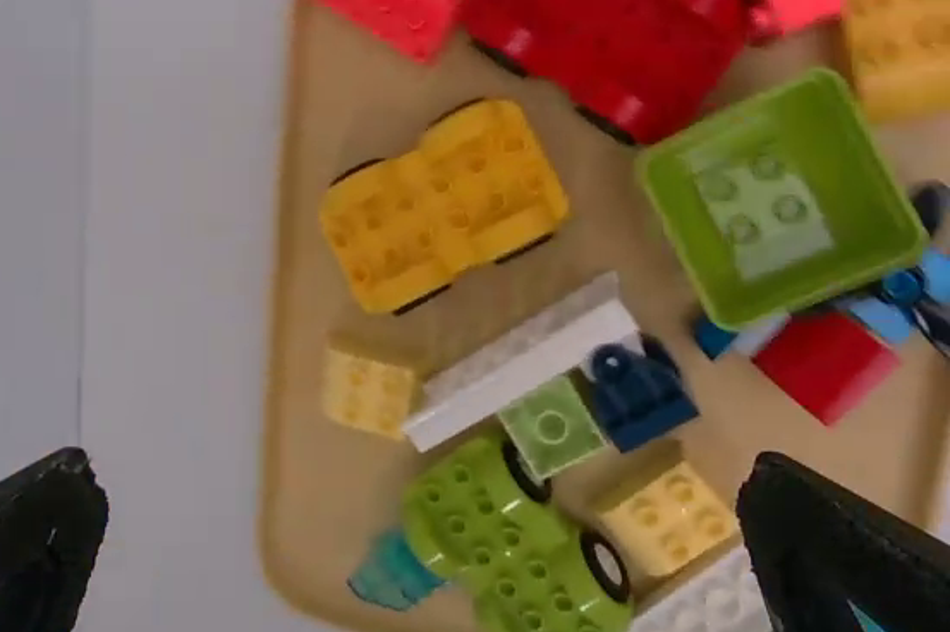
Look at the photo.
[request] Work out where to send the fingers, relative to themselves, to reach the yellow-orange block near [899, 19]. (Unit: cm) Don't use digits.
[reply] Right by sixteen centimetres / up by four centimetres / forward by sixteen centimetres
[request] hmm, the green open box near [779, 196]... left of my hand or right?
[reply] Right
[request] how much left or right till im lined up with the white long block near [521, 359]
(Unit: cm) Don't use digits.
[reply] Right by four centimetres
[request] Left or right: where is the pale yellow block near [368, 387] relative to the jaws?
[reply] Left
